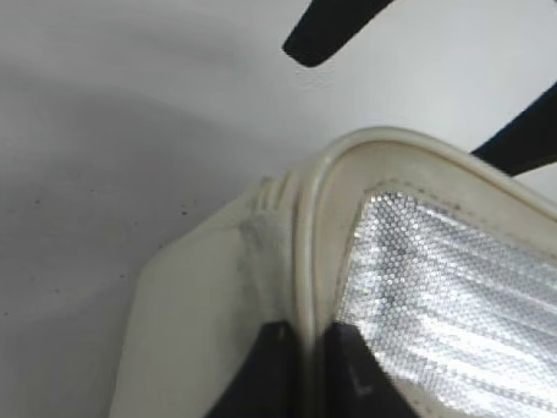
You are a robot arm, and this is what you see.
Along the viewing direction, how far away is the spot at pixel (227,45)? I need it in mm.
291 millimeters.
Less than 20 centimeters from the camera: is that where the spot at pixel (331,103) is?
nope
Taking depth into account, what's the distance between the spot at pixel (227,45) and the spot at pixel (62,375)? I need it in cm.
About 16.5 centimeters apart.
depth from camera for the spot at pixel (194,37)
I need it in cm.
It's 28.6 centimeters away.
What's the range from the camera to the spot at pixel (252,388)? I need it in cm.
I'd say 9.2 centimeters.
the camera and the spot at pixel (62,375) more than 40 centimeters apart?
nope
